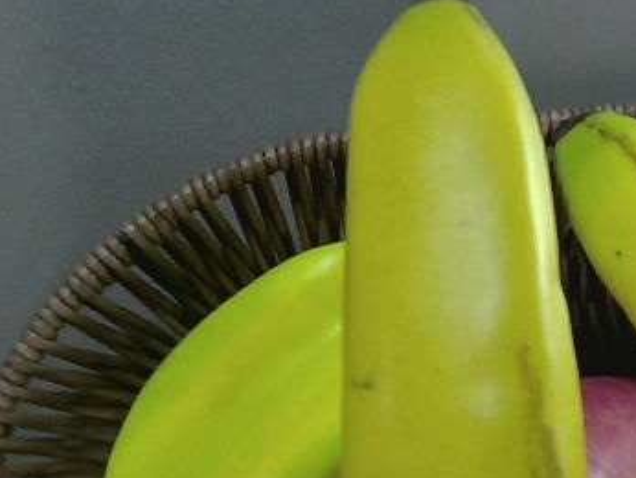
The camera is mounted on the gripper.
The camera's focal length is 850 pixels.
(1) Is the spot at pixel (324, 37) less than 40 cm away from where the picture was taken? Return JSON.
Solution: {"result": true}
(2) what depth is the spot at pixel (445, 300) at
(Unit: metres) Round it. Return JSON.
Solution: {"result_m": 0.12}
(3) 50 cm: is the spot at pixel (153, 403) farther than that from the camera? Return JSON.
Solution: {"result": false}
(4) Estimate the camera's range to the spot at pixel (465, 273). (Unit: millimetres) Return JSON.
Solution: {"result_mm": 124}
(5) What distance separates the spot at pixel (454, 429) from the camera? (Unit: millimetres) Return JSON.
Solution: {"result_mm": 118}
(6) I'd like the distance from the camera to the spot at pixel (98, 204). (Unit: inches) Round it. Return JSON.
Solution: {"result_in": 10}
